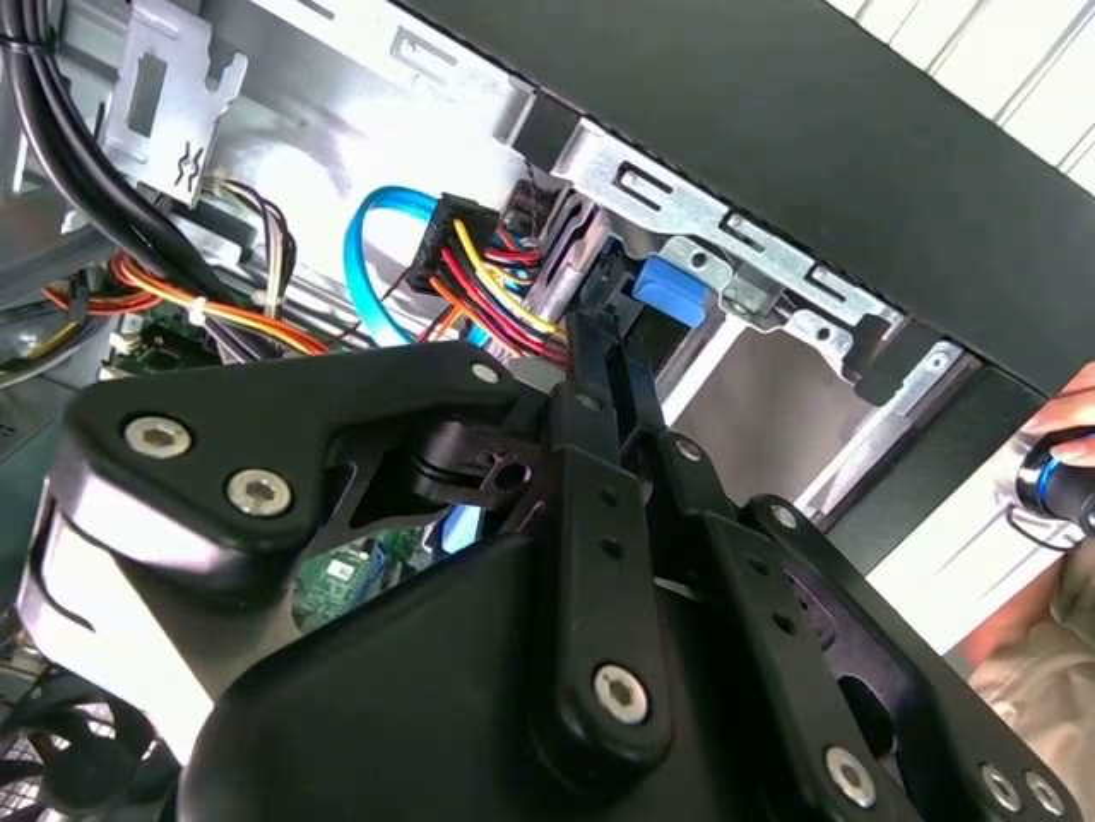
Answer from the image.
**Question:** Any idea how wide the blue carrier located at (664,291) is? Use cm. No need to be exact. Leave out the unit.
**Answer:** 1

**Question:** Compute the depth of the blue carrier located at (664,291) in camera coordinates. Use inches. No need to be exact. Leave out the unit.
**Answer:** 6

